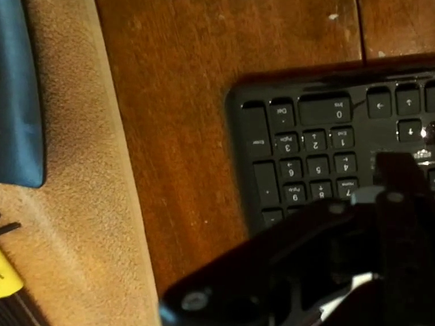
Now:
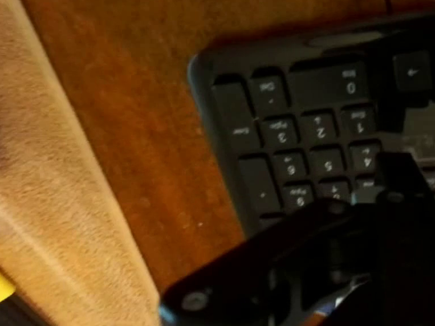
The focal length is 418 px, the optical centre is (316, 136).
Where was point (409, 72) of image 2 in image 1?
[378, 105]
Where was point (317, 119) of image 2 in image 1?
[313, 135]
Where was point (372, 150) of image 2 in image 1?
[349, 158]
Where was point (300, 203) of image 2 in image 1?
[294, 198]
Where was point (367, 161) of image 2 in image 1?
[346, 166]
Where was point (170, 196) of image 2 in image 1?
[186, 196]
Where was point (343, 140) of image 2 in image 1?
[330, 151]
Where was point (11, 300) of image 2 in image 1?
[15, 296]
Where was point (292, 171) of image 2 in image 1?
[291, 173]
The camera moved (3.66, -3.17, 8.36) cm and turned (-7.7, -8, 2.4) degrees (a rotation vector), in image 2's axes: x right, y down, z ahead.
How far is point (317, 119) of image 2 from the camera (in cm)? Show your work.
Match in image 1: (313, 135)
Lens distortion: small
Corrected for the turn = (313, 135) rotated by (7.7, 8, -2.4) degrees = (371, 77)
Parallax in x = 371 - 317 = 54 px
Pixels from centre = 371 - 316 = 55 px
Depth = (focal length * move right - pixels from centre * move ahead) / parallax = (418 * 3.66 - 55 * 8.36) / 54 = (1529.88 - 459.8) / 54 = 1070.08 / 54 = 19.8 cm
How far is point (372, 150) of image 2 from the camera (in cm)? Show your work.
Match in image 1: (349, 158)
Lens distortion: small
Corrected for the turn = (349, 158) rotated by (7.7, 8, -2.4) degrees = (409, 99)
Parallax in y = 99 - 150 = -51 px
Pixels from centre = 99 - 136 = -37 px
Depth = (focal length * move down - pixels from centre * move ahead) / parallax = (418 * (-3.17) - (-37) * 8.36) / (-51) = (-1325.06 - (-309.32)) / (-51) = -1015.74 / (-51) = 19.9 cm
